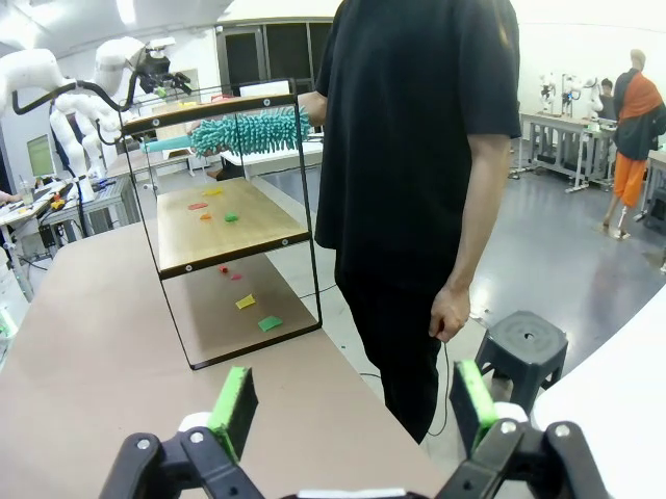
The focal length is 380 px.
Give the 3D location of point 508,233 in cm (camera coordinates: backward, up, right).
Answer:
(-277.3, 22.0, 139.1)

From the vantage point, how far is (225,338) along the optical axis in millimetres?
566

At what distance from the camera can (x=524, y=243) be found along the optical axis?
2.584 m

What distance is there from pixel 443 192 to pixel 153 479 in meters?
0.550

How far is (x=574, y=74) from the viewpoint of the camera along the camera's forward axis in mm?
3916

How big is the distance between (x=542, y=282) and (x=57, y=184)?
373.2 centimetres

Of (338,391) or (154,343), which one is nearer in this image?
(338,391)

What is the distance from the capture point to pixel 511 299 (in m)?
2.005

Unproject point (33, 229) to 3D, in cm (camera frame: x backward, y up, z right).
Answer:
(-207.2, 22.8, -216.4)

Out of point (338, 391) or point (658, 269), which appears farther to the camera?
point (658, 269)

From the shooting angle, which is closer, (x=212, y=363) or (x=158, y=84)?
(x=212, y=363)

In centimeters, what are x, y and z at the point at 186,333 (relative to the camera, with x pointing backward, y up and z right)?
(-58.2, -12.0, -24.5)

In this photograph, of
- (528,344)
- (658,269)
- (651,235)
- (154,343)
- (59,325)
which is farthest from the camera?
(651,235)

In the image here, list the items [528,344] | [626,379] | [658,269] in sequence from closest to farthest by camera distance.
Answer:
[626,379]
[528,344]
[658,269]

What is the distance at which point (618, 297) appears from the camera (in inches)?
72.86

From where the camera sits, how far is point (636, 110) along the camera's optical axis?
6.577ft

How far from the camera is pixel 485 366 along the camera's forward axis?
47.93 inches

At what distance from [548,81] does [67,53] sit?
273.76 inches

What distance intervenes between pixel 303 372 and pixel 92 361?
362 mm

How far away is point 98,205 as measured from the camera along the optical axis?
2.006m

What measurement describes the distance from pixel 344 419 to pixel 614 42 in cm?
567.4

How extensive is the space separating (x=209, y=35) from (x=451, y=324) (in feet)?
20.430

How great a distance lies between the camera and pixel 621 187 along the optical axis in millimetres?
2333
